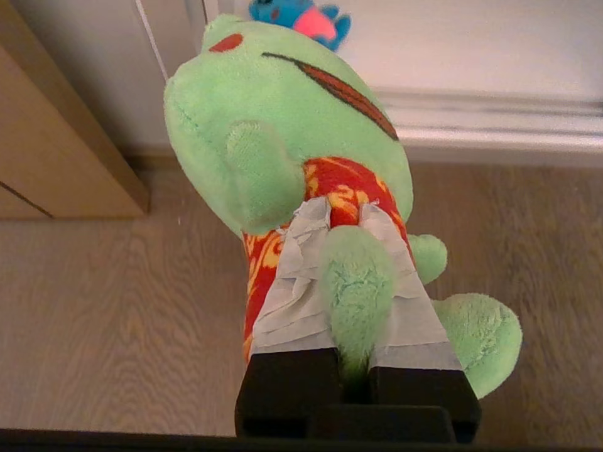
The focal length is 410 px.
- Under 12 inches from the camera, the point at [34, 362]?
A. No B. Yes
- A
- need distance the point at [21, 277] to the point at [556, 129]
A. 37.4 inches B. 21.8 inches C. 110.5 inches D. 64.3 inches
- A
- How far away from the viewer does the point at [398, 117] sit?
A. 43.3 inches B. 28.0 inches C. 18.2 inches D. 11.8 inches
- B
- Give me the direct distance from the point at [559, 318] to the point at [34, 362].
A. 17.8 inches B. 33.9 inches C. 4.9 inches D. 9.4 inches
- B
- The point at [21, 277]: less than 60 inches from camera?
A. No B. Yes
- B
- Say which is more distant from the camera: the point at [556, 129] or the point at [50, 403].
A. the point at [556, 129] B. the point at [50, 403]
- A
